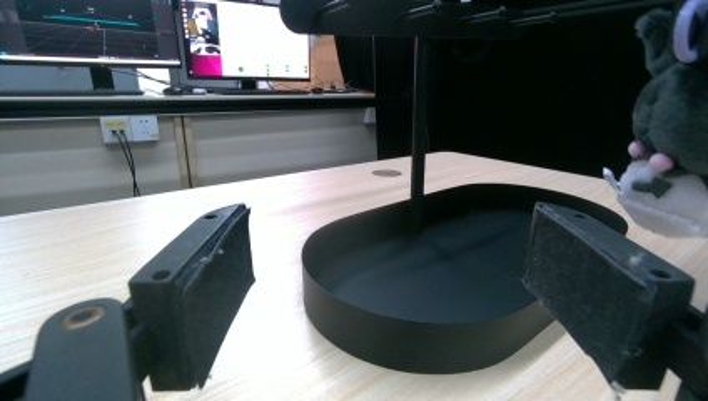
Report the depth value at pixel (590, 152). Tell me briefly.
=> In camera coordinates, pixel (590, 152) has a depth of 90.7 cm.
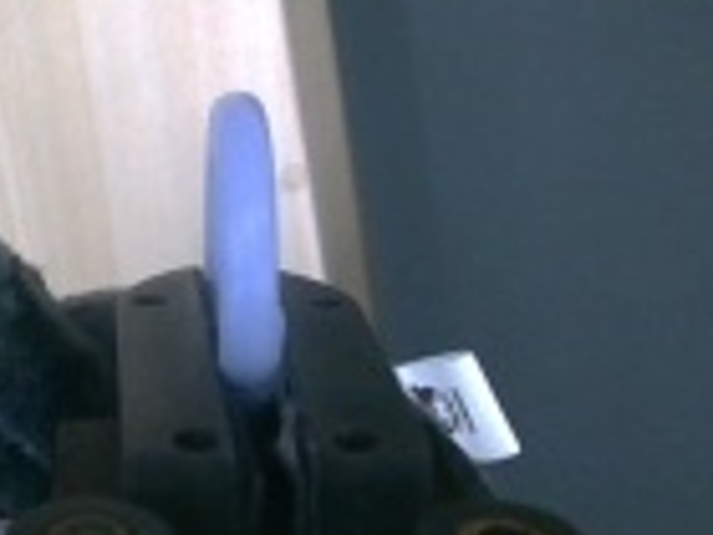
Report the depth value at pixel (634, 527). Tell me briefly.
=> In camera coordinates, pixel (634, 527) has a depth of 26.8 cm.
